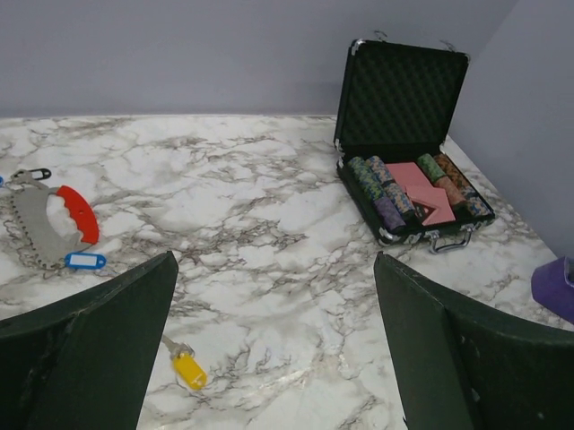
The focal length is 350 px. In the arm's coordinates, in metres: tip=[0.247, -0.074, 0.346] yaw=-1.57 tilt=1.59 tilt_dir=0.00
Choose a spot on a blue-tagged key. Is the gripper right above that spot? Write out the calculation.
Blue-tagged key: at (76, 260)
Where the gripper would land: (206, 424)
Offset right in the picture ≈ -0.197 m
Offset up in the picture ≈ 0.177 m
Picture right, in the arm's axes = (cos(yaw), sin(yaw)) = (cos(-1.57), sin(-1.57)) = (0.001, -1.000)
Picture up, in the arm's axes = (-sin(yaw), cos(yaw)) = (1.000, 0.001)
Move = offset right · picture right + offset up · picture up = -0.197 · (0.001, -1.000) + 0.177 · (1.000, 0.001) = (0.177, 0.197) m
Goal = tip + move = (0.247, -0.074) + (0.177, 0.197) = (0.424, 0.123) m
Length of the move = √(0.177² + 0.197²) = 0.265 m
Lined up (within 0.02 m)? 0.265 ≥ 0.02, so no
